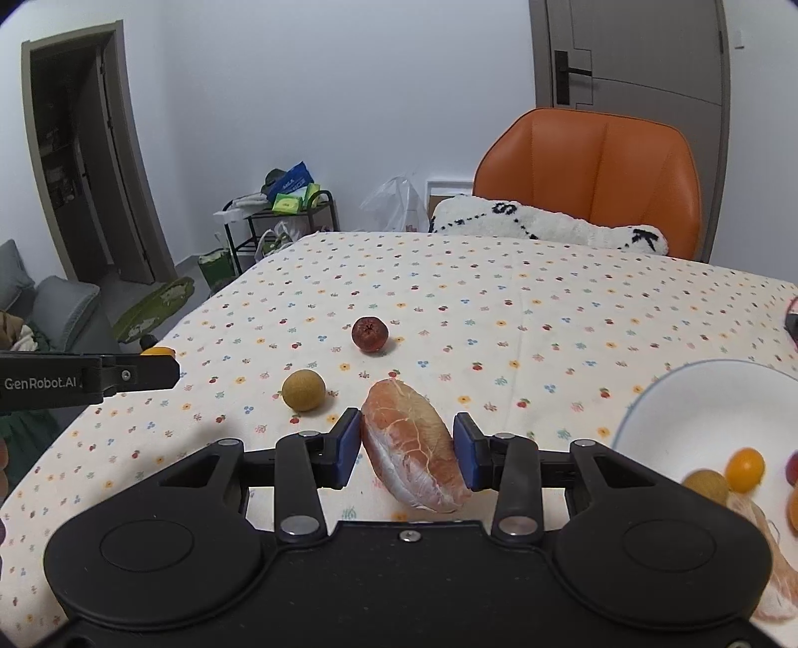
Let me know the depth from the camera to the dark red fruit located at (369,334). 265 millimeters
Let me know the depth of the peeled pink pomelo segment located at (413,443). 118 millimeters
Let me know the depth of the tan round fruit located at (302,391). 220 millimeters
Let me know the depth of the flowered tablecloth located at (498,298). 320 millimeters
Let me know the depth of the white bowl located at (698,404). 161 millimeters
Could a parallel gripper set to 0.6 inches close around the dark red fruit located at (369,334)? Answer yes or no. no
